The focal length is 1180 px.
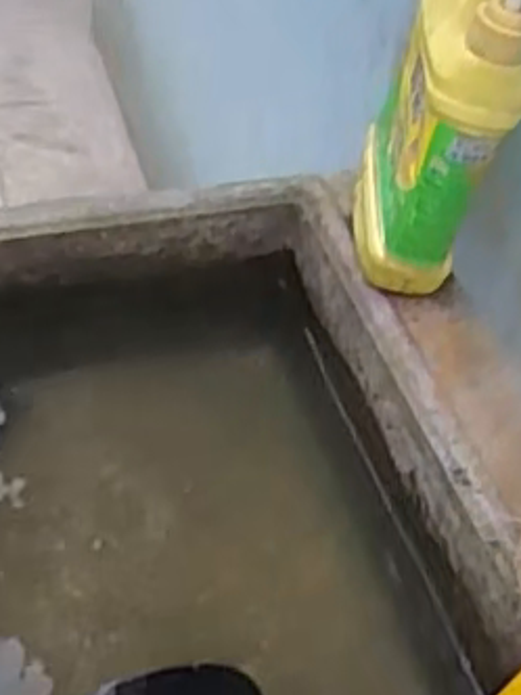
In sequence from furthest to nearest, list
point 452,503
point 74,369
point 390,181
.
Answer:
point 74,369 → point 390,181 → point 452,503

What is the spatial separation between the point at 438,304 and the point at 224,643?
0.260m

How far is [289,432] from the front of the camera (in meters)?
0.834

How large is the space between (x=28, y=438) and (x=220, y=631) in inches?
7.12

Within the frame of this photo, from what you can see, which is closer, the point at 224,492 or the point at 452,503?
the point at 452,503

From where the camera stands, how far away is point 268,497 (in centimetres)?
80.3

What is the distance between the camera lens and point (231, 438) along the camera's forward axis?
0.826m

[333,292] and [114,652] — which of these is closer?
[114,652]

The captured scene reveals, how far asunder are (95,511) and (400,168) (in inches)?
11.58

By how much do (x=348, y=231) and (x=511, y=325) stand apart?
0.421 ft

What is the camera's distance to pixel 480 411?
721 millimetres

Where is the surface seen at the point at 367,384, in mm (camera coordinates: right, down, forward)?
(68, 24, 754)

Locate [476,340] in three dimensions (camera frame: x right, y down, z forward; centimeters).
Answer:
(14.0, -0.4, 76.5)

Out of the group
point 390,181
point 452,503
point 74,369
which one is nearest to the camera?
point 452,503

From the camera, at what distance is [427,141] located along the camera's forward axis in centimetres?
68.7

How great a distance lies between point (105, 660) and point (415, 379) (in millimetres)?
257

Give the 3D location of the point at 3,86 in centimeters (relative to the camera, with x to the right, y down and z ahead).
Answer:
(-41.5, -41.9, 193.5)

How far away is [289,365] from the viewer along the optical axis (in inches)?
34.22

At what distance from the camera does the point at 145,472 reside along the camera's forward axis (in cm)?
80.1

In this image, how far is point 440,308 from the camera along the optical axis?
0.777 metres

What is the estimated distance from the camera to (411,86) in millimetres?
739

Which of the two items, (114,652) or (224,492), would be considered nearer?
(114,652)

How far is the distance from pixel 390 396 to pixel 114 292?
228 mm
